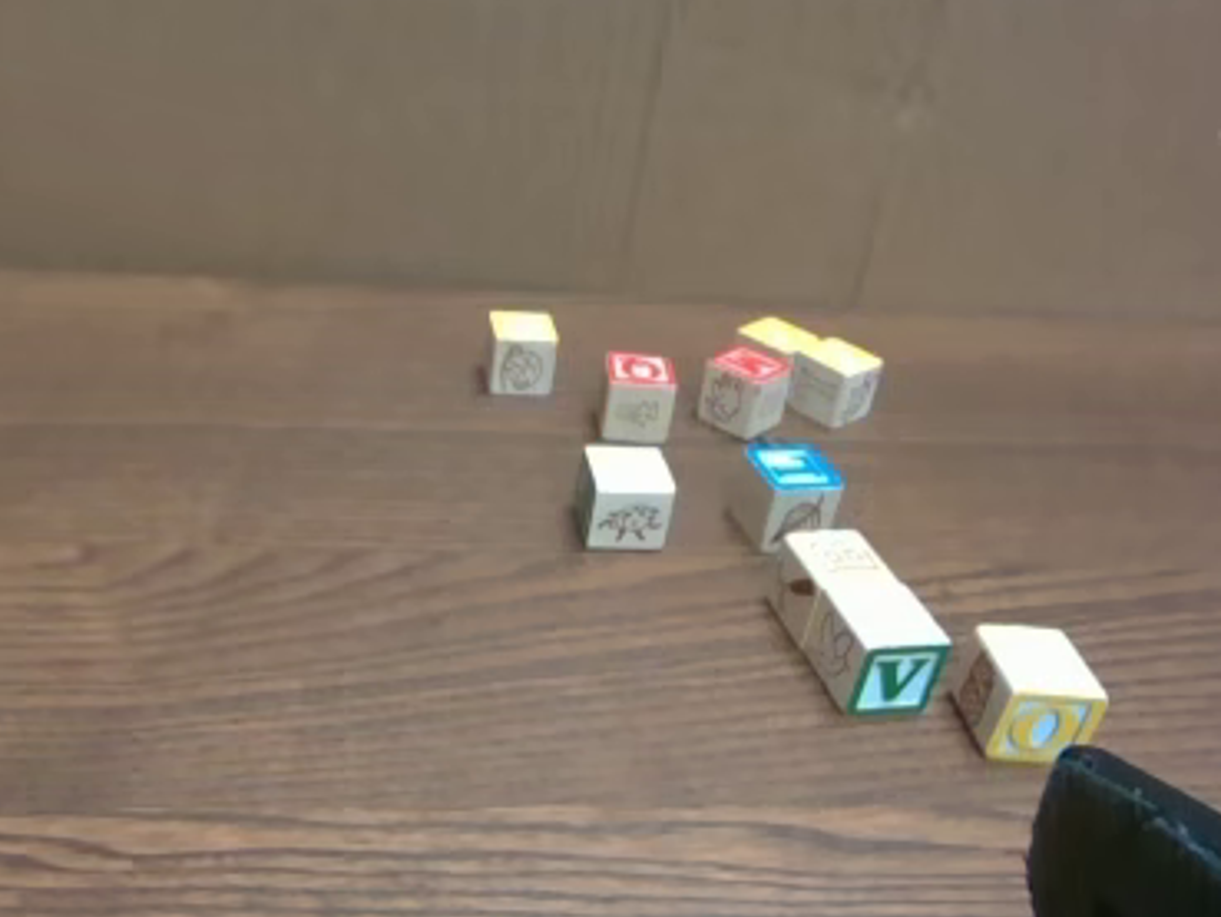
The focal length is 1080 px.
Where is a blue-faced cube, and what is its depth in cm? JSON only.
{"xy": [785, 484], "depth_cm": 40.5}
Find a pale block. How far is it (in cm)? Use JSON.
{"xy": [1027, 693], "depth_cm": 31.8}
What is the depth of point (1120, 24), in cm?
57.3
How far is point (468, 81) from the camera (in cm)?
56.4
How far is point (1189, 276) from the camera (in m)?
0.655
